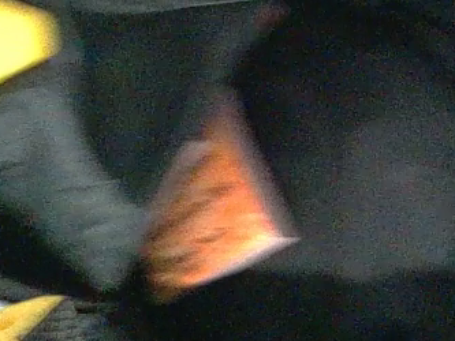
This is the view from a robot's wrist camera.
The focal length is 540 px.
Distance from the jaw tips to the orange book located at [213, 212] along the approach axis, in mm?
Roughly 215mm.
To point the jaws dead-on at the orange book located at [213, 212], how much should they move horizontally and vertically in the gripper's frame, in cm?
It's 3.3cm to the left and 13.0cm down in the gripper's frame.
